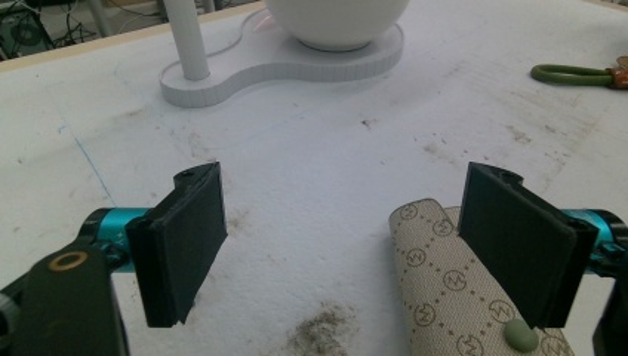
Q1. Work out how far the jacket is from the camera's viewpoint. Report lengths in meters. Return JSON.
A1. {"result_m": null}

